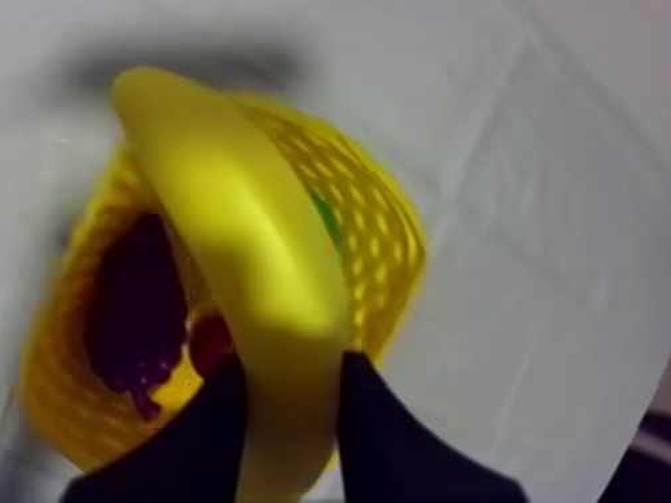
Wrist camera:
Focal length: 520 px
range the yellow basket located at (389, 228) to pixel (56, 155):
21.3 cm
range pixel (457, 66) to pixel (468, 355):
24.8 cm
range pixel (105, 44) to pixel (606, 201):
48.5 cm
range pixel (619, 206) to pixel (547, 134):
14.0 cm
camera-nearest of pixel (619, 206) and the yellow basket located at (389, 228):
The yellow basket located at (389, 228)
